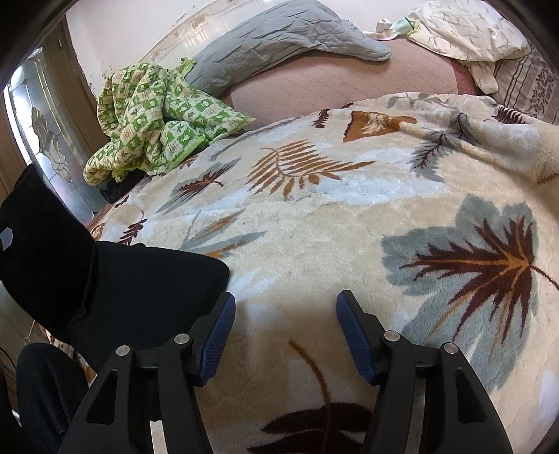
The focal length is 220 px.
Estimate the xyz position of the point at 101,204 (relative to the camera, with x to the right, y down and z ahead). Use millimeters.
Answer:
(-1063, -209, 898)

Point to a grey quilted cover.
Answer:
(279,38)

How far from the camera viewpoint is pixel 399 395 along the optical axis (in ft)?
0.148

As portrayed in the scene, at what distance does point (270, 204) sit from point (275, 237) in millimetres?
50

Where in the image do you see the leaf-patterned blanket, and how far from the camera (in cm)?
[332, 227], 16.1 cm

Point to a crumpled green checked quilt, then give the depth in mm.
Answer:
(153, 122), 434 mm

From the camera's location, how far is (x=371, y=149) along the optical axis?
229 mm

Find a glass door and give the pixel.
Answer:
(45,132)

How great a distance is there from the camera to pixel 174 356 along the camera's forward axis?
63 millimetres

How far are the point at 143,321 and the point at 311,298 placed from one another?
0.367 ft

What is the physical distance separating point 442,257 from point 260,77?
598 millimetres

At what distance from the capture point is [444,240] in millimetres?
113

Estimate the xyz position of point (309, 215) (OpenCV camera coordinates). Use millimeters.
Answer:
(21, -21, 179)

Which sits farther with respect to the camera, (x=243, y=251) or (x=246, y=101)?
(x=246, y=101)

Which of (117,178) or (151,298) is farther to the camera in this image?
(117,178)

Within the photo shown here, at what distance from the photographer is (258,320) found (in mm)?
126

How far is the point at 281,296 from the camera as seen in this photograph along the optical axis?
0.133 metres

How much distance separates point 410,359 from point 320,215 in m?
0.132

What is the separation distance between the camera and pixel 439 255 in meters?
0.108

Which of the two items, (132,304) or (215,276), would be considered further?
(215,276)

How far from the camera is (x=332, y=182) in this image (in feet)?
0.662
